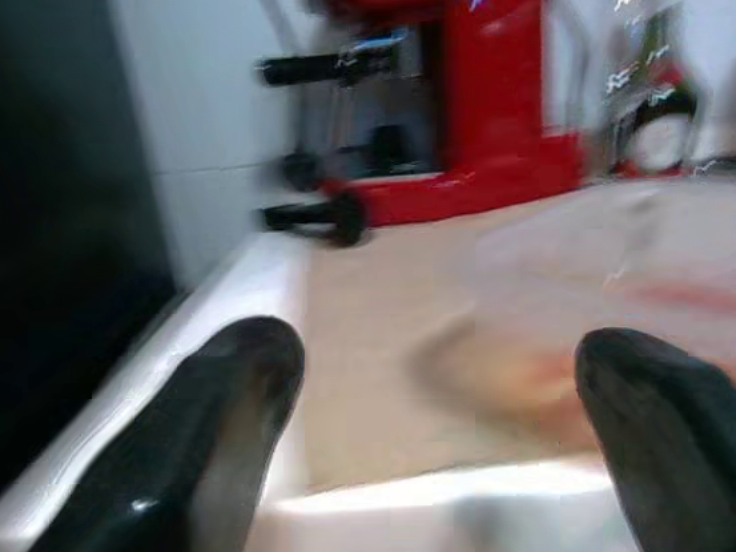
Question: Which has the larger depth value, point [547, 137] or point [5, 540]?
Answer: point [547, 137]

Question: how much deeper in the frame is point [643, 128] than point [365, 423]
(Unit: inches)
Answer: 14.7

Question: Distance of point [310, 286] from the lens (inches)?
Answer: 14.8

Question: 4 inches: is point [491, 411] farther than that from the camera? (yes/no)
Answer: Yes

Question: How far are point [491, 411] and point [353, 470] from each other (inches)?
Answer: 2.3

